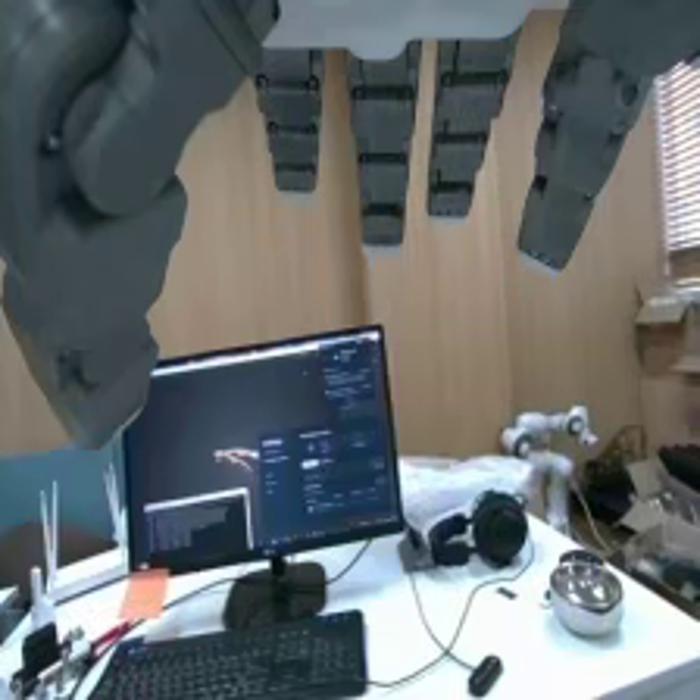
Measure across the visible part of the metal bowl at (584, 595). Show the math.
Physical span ≈ 10.6 cm
Edge pixels: (551, 595), (620, 595)
Span in pixels = 620 - 551 = 69 px
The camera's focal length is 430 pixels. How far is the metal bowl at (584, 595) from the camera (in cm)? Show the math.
Depth = focal length * physical span / span in pixels = 430 * 10.6 / 69 = 66.1 cm
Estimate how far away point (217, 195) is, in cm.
257.4
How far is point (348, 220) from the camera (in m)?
2.733
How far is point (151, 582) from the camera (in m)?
0.820
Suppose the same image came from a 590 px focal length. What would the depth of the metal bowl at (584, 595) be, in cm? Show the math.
Depth = focal length * physical span / span in pixels = 590 * 10.6 / 69 = 90.6 cm
